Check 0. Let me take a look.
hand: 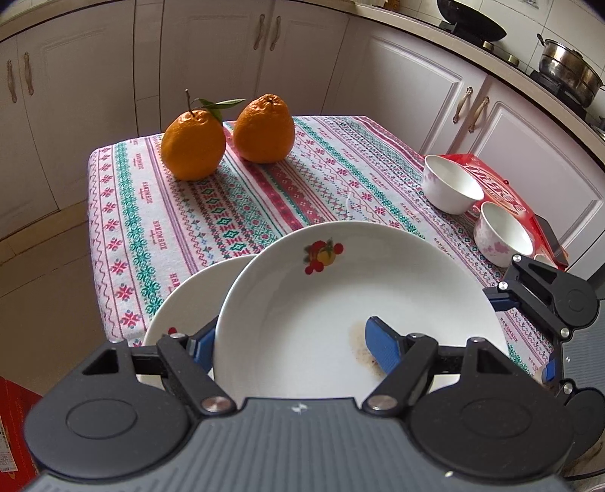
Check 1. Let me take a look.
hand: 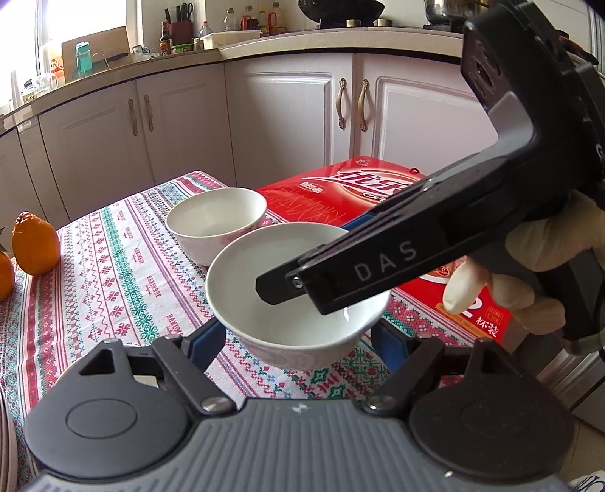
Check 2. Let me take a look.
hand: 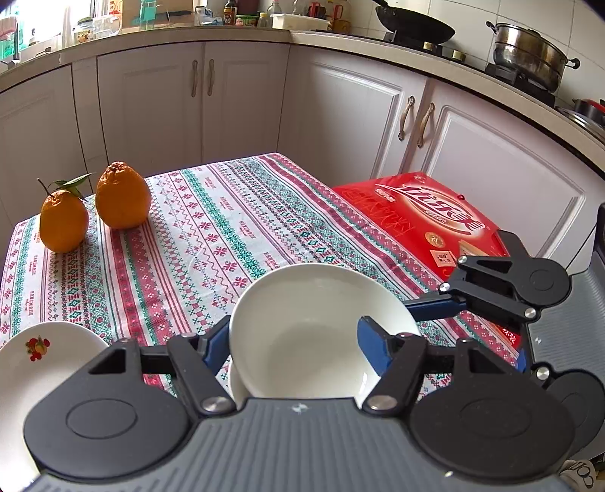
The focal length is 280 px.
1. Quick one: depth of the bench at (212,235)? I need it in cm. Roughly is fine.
36
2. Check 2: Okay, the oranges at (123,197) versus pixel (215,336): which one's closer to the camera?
pixel (215,336)
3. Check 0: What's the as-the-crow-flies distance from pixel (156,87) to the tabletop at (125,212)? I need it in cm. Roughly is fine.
72
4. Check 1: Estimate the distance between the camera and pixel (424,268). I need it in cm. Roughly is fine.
8
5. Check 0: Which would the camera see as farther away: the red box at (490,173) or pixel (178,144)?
red box at (490,173)
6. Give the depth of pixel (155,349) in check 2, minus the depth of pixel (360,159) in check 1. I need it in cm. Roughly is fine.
-51
